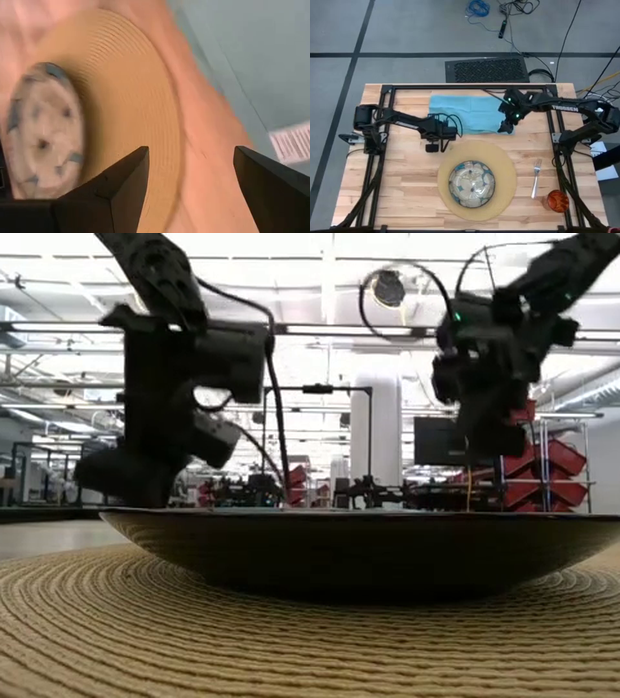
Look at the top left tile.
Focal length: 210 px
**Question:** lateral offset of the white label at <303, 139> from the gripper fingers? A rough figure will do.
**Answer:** Lining my fingers up with the white label at <303, 139> takes a sideways move of 4in right.

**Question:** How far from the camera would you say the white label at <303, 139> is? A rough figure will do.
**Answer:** From where the picture was taken, the white label at <303, 139> is about 6in away.

